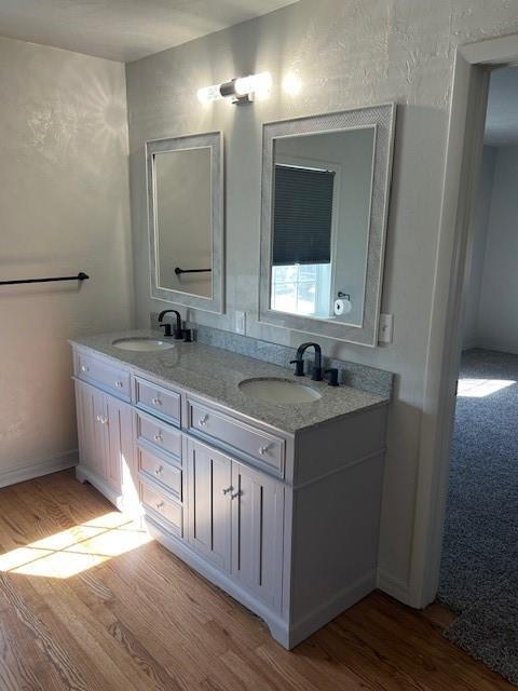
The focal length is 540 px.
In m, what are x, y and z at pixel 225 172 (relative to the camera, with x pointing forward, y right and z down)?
(2.64, -0.17, -0.85)

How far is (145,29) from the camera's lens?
255 cm

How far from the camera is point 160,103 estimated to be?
2979 millimetres

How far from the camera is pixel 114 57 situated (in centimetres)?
304

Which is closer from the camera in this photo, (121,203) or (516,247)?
(121,203)

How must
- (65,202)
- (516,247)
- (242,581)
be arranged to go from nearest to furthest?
(242,581)
(65,202)
(516,247)

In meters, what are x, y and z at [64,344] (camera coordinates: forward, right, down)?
(3.24, -1.18, 0.00)

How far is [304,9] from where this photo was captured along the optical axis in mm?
2166

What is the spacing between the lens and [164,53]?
2879 millimetres

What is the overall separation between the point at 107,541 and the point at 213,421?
979mm

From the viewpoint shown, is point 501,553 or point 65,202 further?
point 65,202

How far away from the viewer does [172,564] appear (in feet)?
7.97

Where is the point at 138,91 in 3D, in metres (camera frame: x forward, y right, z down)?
(3.11, -0.70, -1.47)

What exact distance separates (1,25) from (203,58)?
957 mm

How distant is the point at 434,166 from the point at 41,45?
2.23 meters

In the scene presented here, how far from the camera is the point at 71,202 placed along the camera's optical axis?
123 inches

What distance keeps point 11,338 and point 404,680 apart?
2.52m

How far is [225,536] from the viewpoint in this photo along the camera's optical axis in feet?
7.09

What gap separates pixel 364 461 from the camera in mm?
2080

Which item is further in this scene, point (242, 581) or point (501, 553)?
point (501, 553)

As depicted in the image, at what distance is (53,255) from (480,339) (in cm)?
523

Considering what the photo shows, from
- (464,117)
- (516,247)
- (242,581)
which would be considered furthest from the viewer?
(516,247)

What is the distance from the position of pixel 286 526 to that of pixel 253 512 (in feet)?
0.57
